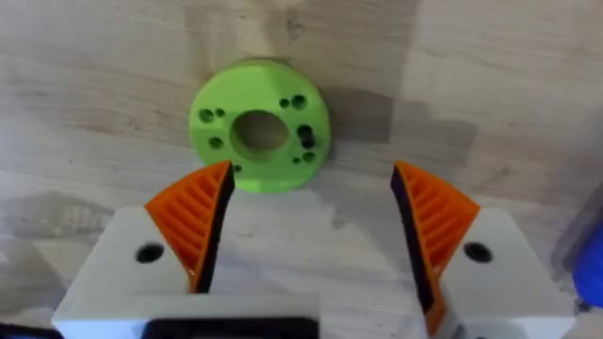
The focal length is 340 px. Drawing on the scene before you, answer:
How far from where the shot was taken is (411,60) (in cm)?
21.0

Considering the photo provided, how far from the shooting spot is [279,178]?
231 millimetres

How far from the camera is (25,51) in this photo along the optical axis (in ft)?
0.69

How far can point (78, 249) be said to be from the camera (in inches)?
11.64

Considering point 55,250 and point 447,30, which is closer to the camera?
point 447,30

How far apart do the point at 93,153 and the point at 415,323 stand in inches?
12.51

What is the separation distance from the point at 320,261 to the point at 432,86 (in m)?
0.17

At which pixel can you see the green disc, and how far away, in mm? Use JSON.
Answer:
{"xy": [261, 124], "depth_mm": 229}

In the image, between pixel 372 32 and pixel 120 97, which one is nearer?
pixel 372 32

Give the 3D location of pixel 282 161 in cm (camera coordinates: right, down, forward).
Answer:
(-1.5, -0.2, 22.5)

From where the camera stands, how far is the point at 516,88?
0.715ft

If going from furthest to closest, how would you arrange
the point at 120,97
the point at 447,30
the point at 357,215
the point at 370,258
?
the point at 370,258 > the point at 357,215 > the point at 120,97 > the point at 447,30

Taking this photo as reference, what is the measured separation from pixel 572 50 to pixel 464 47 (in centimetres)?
6.4

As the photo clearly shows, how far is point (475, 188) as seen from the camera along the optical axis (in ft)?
0.84

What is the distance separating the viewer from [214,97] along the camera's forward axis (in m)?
0.20

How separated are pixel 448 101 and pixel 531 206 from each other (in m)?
0.12

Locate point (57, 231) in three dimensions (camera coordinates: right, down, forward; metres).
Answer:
(-0.206, 0.055, 0.286)

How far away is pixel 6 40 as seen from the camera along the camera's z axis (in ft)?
0.69
